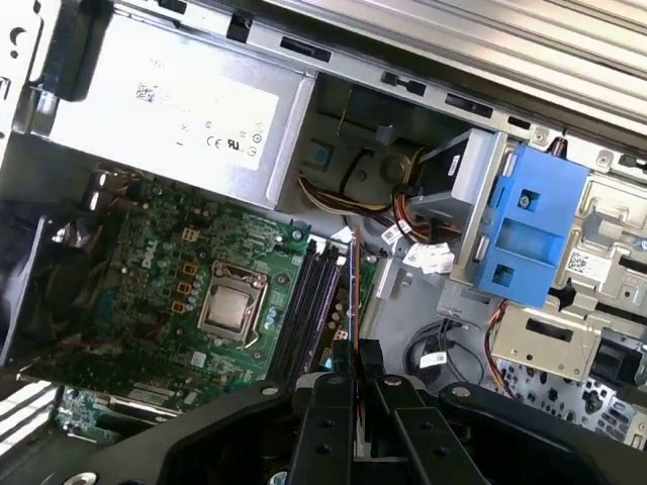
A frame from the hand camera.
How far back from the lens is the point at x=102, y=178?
30.0 cm
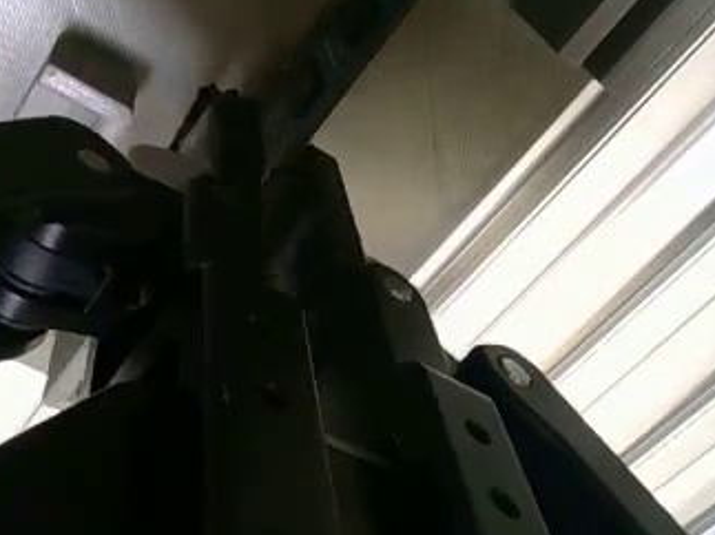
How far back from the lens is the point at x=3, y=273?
9.8 cm
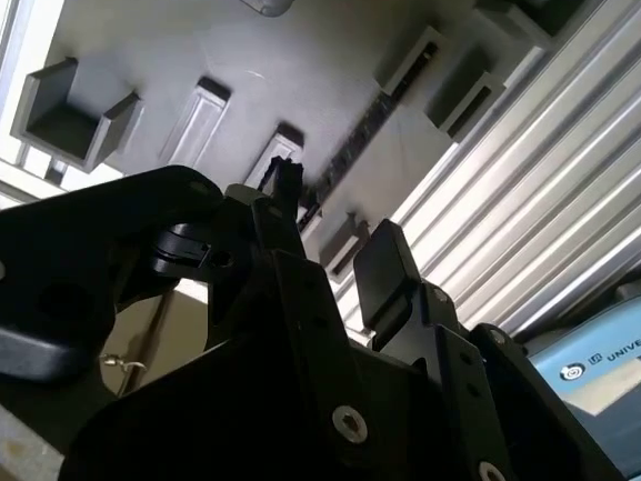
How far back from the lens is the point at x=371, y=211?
27.2 cm
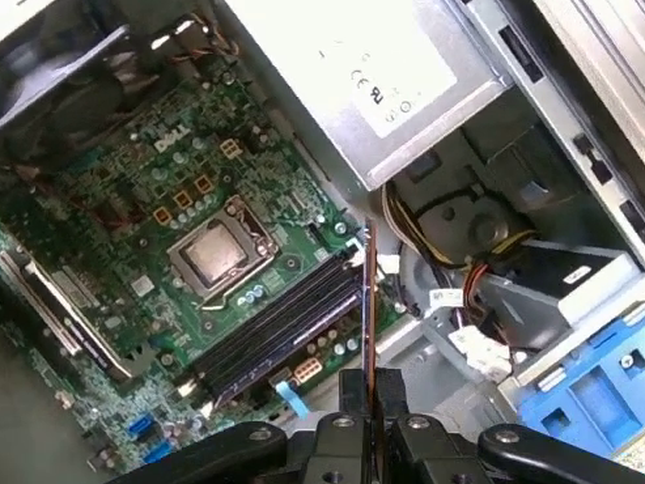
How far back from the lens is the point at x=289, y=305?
36.9 cm
